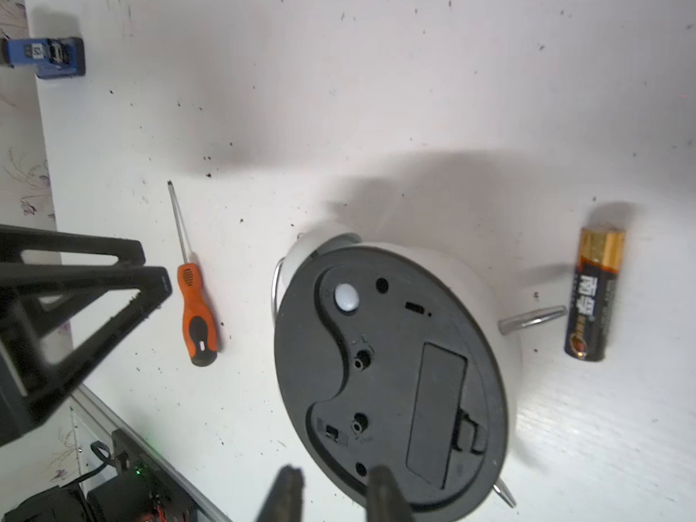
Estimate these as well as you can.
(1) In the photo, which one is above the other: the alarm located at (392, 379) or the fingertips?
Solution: In the photo, the alarm located at (392, 379) is above the fingertips.
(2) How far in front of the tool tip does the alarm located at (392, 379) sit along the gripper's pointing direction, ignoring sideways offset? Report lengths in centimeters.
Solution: Approximately 6.4 cm.
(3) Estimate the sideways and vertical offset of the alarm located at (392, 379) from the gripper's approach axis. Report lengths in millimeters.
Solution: Move the gripper 28 mm to the right and 25 mm down.
